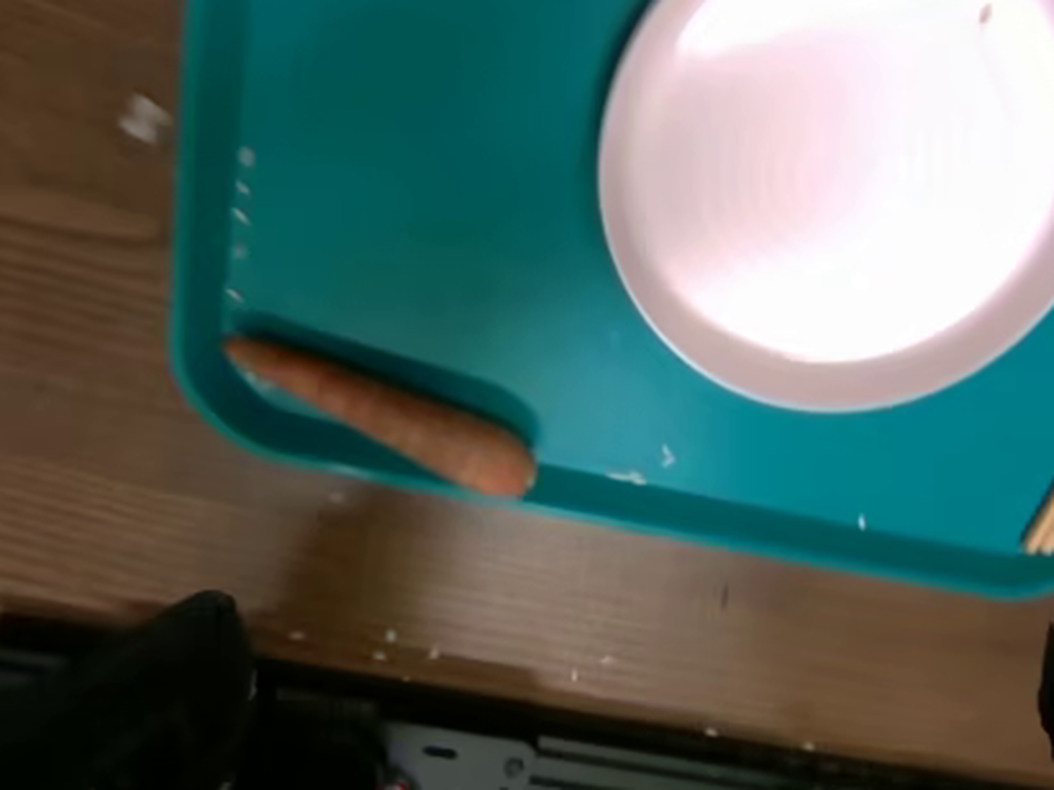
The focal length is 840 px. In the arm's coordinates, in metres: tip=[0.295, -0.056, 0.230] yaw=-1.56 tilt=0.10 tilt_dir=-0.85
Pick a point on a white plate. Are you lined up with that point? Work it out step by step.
White plate: at (865, 126)
Where the gripper would land: (601, 203)
Offset right in the image ≈ 0.097 m
Offset up in the image ≈ 0.025 m
Image right, in the arm's axes = (cos(yaw), sin(yaw)) = (cos(-1.56), sin(-1.56)) = (0.011, -1.000)
Image up, in the arm's axes = (-sin(yaw), cos(yaw)) = (1.000, 0.011)
Move = offset right × image right + offset up × image up = 0.097 × (0.011, -1.000) + 0.025 × (1.000, 0.011) = (0.026, -0.097) m
Target = tip + move = (0.295, -0.056) + (0.026, -0.097) = (0.321, -0.153) m
Distance to move = √(0.026² + (-0.097)²) = 0.100 m
Lined up (within 0.02 m)? 0.100 ≥ 0.02, so no
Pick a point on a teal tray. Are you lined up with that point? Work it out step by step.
Teal tray: at (416, 8)
Where the gripper would land: (601, 203)
Offset right in the image ≈ -0.061 m
Offset up in the image ≈ 0.064 m
Image right, in the arm's axes = (cos(yaw), sin(yaw)) = (cos(-1.56), sin(-1.56)) = (0.011, -1.000)
Image up, in the arm's axes = (-sin(yaw), cos(yaw)) = (1.000, 0.011)
Move = offset right × image right + offset up × image up = -0.061 × (0.011, -1.000) + 0.064 × (1.000, 0.011) = (0.063, 0.062) m
Target = tip + move = (0.295, -0.056) + (0.063, 0.062) = (0.358, 0.006) m
Distance to move = √(0.063² + 0.062²) = 0.088 m
Lined up (within 0.02 m)? 0.088 ≥ 0.02, so no
